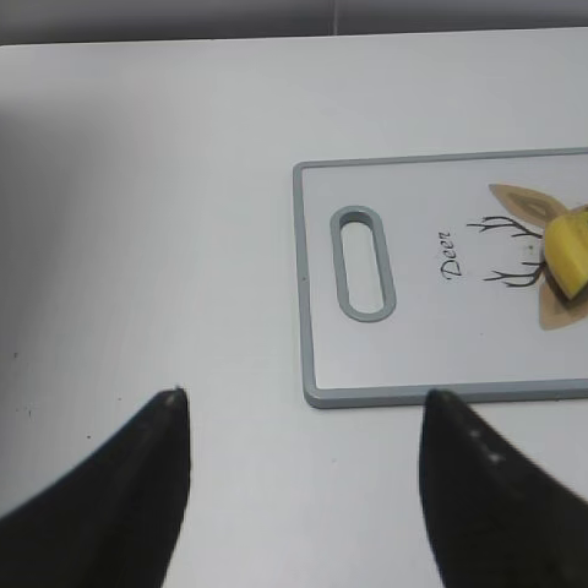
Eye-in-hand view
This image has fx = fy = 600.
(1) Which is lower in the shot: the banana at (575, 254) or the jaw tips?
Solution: The jaw tips
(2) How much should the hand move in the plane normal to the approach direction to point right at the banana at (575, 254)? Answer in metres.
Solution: 0.183 metres right / 0.056 metres down
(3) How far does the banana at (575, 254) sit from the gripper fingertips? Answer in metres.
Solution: 0.342 metres
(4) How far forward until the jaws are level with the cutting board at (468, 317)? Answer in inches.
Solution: 10.8 inches
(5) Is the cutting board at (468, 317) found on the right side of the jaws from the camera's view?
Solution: Yes
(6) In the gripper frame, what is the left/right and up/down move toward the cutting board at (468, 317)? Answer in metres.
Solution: 0.115 metres right / 0.099 metres down
